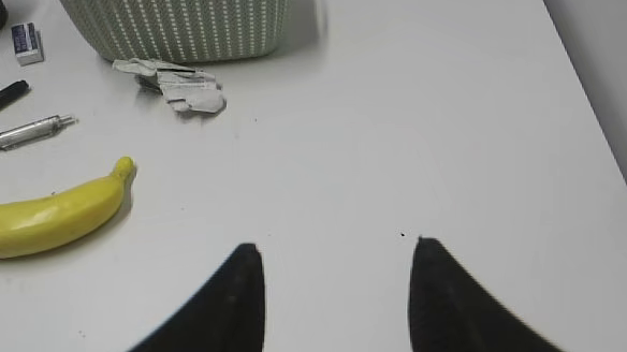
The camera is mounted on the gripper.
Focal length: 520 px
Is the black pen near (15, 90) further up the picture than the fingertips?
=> Yes.
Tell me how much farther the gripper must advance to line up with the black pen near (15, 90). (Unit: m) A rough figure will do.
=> It's 0.35 metres.
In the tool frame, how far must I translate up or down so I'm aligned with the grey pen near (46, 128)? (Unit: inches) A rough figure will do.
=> The gripper should go 3 inches down.
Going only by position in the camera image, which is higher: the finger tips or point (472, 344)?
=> The finger tips are higher in the camera image.
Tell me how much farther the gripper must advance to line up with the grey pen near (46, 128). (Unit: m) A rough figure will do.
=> It's 0.31 metres.
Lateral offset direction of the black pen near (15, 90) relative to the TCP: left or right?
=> The answer is left.
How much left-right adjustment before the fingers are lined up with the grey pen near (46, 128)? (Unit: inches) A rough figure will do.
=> About 9 inches left, I think.
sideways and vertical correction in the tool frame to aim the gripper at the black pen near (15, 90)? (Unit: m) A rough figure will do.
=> Go 0.27 metres left and 0.05 metres down.
